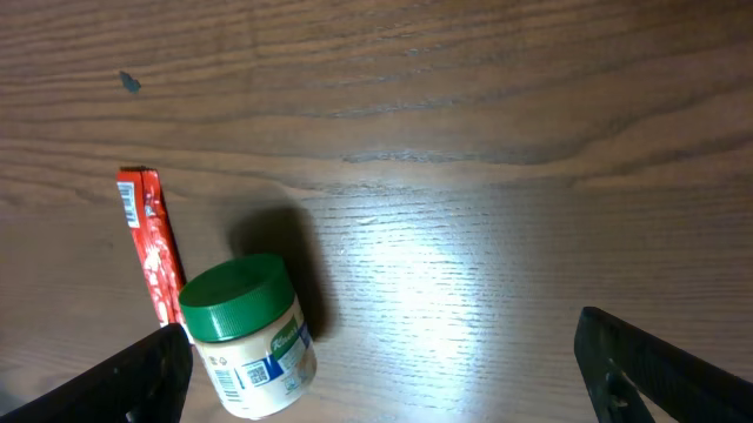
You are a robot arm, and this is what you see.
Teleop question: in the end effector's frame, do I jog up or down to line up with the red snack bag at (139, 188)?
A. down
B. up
A
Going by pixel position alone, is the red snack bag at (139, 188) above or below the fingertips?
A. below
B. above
B
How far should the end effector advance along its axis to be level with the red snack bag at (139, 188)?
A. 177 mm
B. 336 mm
A
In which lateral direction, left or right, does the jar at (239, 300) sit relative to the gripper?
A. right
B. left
B
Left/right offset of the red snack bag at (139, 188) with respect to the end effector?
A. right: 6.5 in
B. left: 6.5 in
B
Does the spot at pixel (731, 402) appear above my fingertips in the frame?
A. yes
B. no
B
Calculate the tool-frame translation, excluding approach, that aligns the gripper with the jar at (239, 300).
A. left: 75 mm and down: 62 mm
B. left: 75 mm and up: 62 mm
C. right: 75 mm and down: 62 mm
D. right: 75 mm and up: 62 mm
A
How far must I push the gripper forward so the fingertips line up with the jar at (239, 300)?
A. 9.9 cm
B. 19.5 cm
A
